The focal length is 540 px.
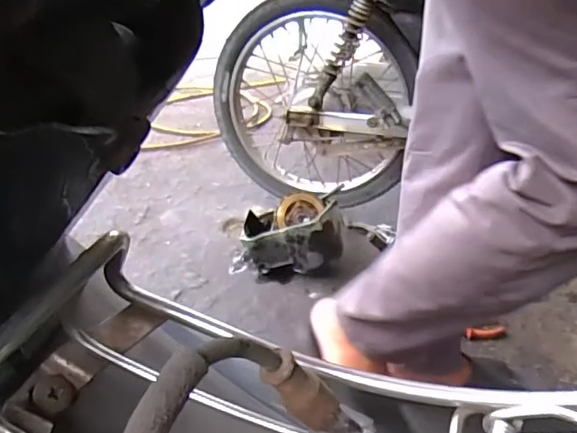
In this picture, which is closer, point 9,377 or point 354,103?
point 9,377

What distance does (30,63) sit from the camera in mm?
127

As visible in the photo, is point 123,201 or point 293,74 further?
point 123,201

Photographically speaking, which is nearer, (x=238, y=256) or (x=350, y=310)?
(x=350, y=310)

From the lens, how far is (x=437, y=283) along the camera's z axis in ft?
2.082

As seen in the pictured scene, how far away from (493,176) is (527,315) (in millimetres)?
710

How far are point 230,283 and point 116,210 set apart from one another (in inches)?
17.73

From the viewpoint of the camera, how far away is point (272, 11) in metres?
1.256

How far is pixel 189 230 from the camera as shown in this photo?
1.402 m

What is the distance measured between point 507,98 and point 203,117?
1.974m

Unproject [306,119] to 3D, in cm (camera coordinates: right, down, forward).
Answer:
(4.2, -22.6, 126.1)

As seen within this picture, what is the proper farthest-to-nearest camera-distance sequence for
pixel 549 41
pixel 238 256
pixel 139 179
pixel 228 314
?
1. pixel 139 179
2. pixel 238 256
3. pixel 228 314
4. pixel 549 41

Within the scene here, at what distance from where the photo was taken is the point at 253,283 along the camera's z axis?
1.212m

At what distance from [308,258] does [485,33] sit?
29.27 inches

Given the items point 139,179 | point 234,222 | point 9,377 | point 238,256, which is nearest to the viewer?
point 9,377

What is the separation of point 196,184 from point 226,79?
1.417ft

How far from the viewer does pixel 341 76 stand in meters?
1.271

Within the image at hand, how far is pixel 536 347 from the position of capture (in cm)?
105.4

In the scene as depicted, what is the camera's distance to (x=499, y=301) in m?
0.619

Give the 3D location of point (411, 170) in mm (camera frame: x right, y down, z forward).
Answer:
(177, -66, 769)

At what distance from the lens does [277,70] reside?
1.342 meters

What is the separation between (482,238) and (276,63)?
34.97 inches

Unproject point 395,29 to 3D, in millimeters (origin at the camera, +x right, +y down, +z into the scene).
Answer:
(217, -379, 1098)
